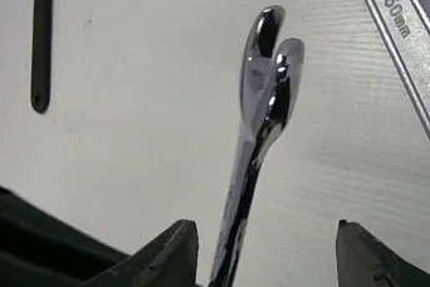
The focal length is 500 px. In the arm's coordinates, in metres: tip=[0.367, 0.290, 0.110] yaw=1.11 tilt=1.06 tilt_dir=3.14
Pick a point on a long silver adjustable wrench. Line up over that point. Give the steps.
Long silver adjustable wrench: pixel (401, 3)
Going straight down, the gripper lands at: (264, 232)
Offset right in the image ≈ 0.003 m
Offset up in the image ≈ 0.097 m
Image right, in the arm's axes = (cos(yaw), sin(yaw)) = (cos(1.11), sin(1.11)) = (0.445, 0.896)
Image up, in the arm's axes = (-sin(yaw), cos(yaw)) = (-0.896, 0.445)
Move = offset right × image right + offset up × image up = 0.003 × (0.445, 0.896) + 0.097 × (-0.896, 0.445) = (-0.086, 0.046) m
Goal = tip + move = (0.367, 0.290) + (-0.086, 0.046) = (0.281, 0.336) m
Length of the move = √((-0.086)² + 0.046²) = 0.098 m
Already lined up (within 0.02 m)? 0.098 ≥ 0.02, so no
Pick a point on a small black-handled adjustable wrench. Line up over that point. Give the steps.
Small black-handled adjustable wrench: pixel (44, 3)
Going straight down, the gripper lands at: (264, 232)
Offset right in the image ≈ -0.320 m
Offset up in the image ≈ 0.172 m
Image right, in the arm's axes = (cos(yaw), sin(yaw)) = (cos(1.11), sin(1.11)) = (0.445, 0.896)
Image up, in the arm's axes = (-sin(yaw), cos(yaw)) = (-0.896, 0.445)
Move = offset right × image right + offset up × image up = -0.320 × (0.445, 0.896) + 0.172 × (-0.896, 0.445) = (-0.297, -0.210) m
Goal = tip + move = (0.367, 0.290) + (-0.297, -0.210) = (0.070, 0.080) m
Length of the move = √((-0.297)² + (-0.210)²) = 0.364 m
Already lined up (within 0.02 m)? 0.364 ≥ 0.02, so no
